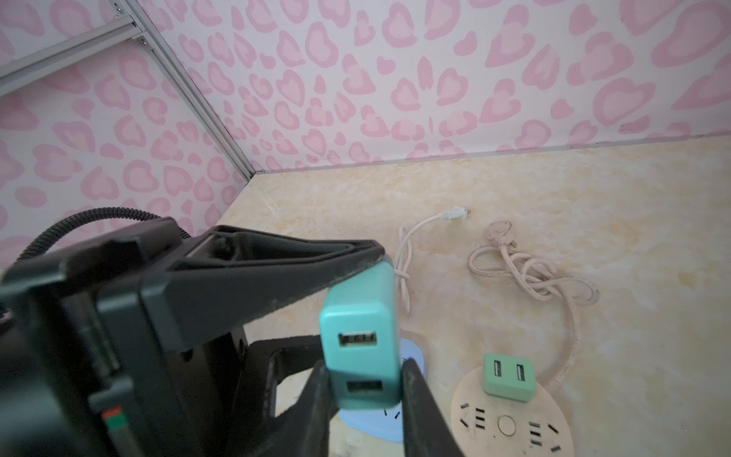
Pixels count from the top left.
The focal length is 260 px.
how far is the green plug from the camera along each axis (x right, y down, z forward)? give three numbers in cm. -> [12.8, 12.0, 22.4]
